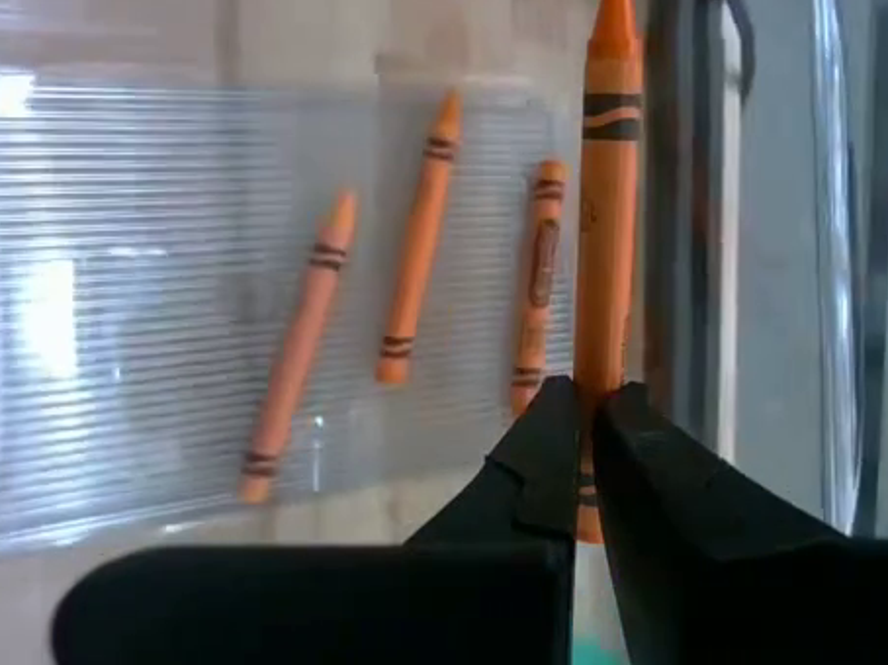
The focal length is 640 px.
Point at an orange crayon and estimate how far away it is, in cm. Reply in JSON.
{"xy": [327, 263], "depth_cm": 18.5}
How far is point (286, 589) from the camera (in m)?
0.033
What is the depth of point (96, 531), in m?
0.172
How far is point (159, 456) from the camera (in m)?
0.176
